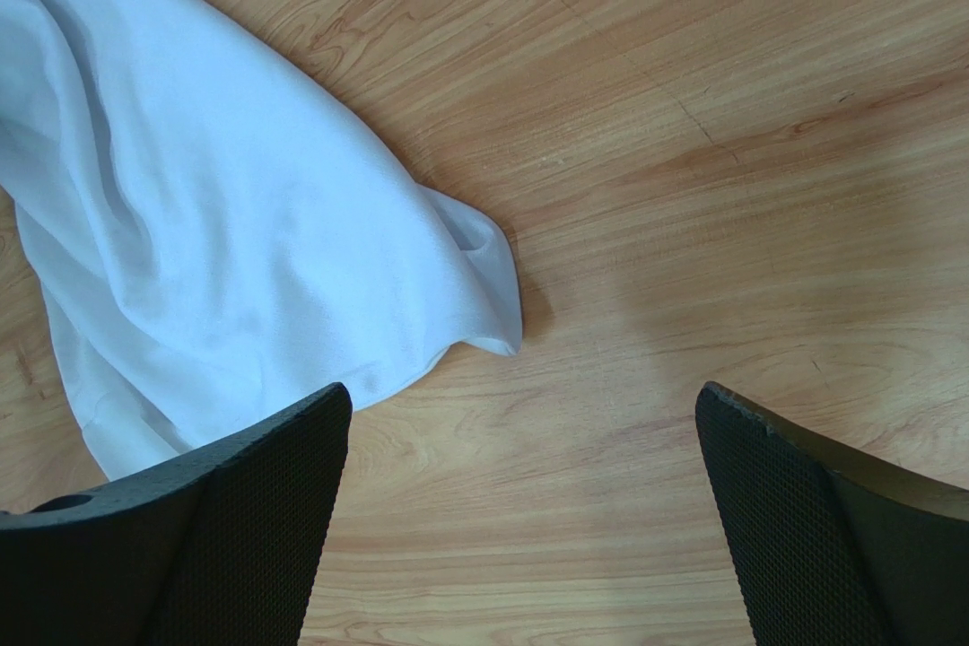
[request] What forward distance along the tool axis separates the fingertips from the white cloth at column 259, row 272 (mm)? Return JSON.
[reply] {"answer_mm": 122}
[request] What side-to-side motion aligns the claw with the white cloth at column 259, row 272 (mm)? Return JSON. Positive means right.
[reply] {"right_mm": -136}
